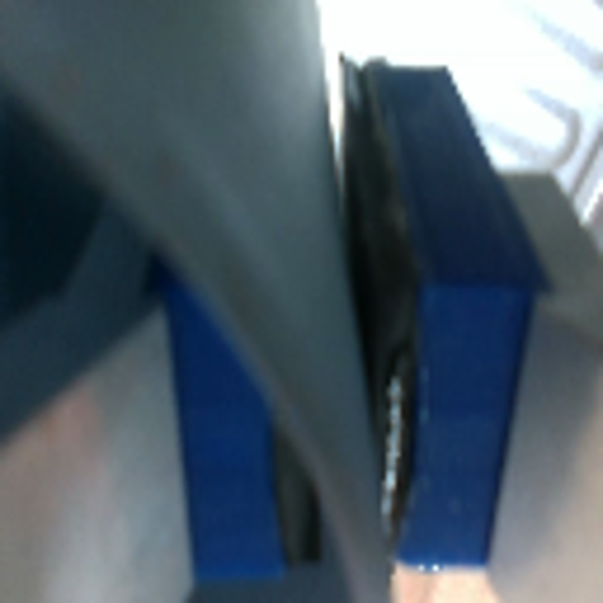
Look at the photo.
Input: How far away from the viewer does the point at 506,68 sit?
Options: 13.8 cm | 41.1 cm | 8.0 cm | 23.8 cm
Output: 23.8 cm
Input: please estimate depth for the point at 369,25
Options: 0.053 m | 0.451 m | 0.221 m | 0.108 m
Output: 0.221 m
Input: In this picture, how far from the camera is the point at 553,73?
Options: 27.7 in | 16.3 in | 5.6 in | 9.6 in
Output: 9.6 in
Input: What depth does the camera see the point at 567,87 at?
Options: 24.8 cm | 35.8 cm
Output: 24.8 cm
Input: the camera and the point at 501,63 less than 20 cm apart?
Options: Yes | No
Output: No
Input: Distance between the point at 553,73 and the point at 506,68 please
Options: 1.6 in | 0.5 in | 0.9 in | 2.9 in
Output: 0.9 in
